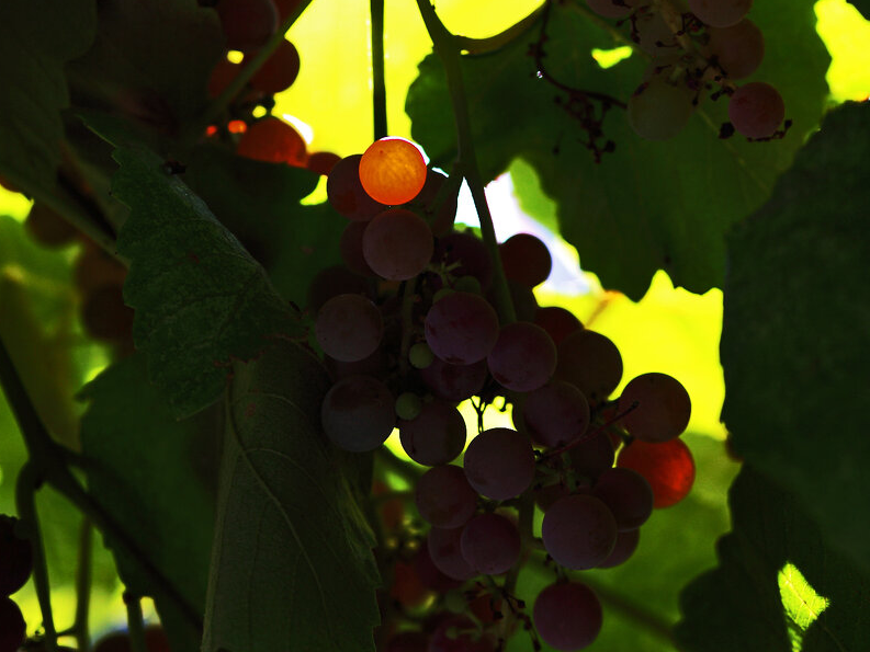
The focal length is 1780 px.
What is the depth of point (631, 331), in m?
0.49
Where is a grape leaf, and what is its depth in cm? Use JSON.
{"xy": [640, 171], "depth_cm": 41.6}
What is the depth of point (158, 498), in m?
0.41
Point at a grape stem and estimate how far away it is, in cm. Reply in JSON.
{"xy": [462, 122], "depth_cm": 35.9}
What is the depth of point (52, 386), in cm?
47.3
